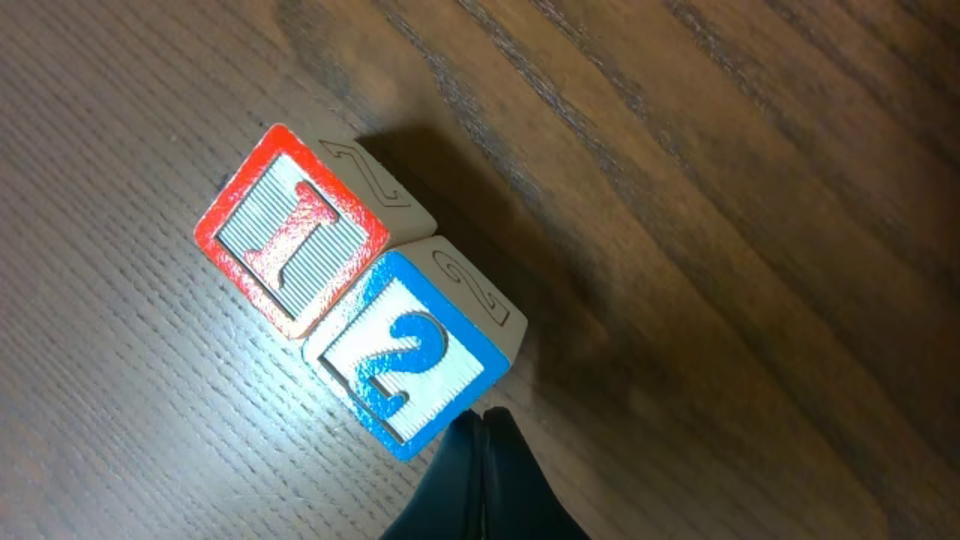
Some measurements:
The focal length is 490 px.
Question: Does a 80 millimetres opening suffice to grasp the block seen at (411, 345) across its width? (yes/no)
Answer: Yes.

Question: Depth of the block seen at (411, 345) from the viewer? I need it in mm. Leave out the unit.
Answer: 84

